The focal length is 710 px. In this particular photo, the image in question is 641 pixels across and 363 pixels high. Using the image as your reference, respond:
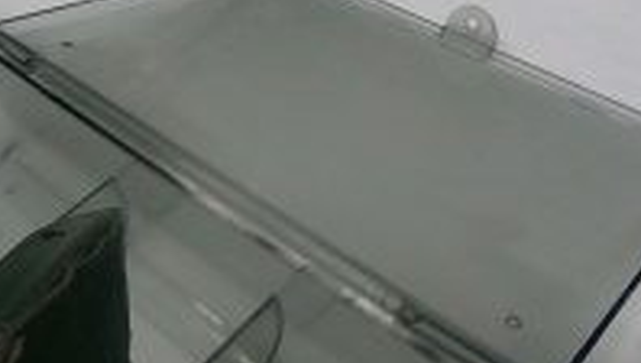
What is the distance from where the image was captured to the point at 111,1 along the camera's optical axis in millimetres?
284

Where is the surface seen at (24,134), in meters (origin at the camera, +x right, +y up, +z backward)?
(-0.093, 0.015, -0.223)

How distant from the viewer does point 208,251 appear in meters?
0.173

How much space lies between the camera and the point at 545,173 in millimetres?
210

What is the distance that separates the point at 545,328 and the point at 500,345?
0.013 m

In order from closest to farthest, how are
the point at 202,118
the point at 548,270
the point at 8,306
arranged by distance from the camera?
the point at 8,306 → the point at 548,270 → the point at 202,118

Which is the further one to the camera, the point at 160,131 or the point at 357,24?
the point at 357,24

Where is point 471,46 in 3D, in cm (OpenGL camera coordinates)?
(5.3, 4.7, -25.1)

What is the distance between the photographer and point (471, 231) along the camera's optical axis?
0.652 ft

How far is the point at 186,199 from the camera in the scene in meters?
0.158

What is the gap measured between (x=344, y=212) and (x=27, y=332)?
14.3 centimetres

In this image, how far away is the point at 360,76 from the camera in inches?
9.65

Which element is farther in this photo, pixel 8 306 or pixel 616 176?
pixel 616 176

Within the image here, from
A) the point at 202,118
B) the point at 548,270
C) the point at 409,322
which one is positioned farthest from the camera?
the point at 202,118

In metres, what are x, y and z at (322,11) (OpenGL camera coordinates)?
(0.001, 0.064, -0.271)

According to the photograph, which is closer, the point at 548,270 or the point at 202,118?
the point at 548,270

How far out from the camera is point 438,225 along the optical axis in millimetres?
201

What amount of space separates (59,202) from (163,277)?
4.8cm

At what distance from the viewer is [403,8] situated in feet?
0.880

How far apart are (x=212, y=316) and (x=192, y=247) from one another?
0.019m

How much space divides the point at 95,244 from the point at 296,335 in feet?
0.318

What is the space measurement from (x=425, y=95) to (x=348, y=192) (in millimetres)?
49

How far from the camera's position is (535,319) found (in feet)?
0.587
